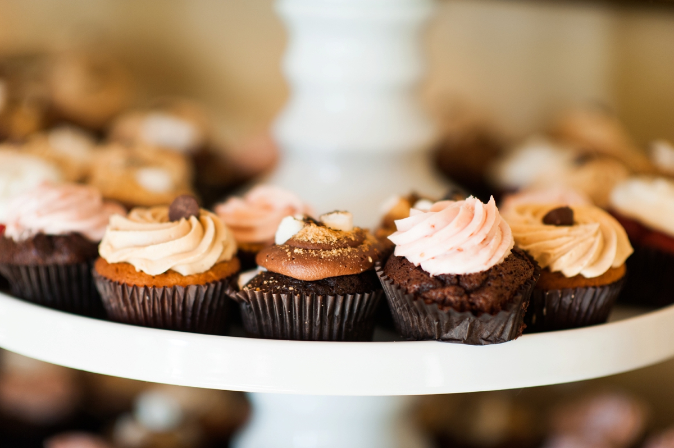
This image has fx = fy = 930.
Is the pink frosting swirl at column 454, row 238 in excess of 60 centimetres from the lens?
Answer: nope
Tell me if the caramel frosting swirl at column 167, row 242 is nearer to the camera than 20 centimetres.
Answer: nope
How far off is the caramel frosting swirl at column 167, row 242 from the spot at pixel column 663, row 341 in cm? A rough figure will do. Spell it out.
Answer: eighteen centimetres
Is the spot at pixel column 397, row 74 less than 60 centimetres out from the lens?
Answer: yep
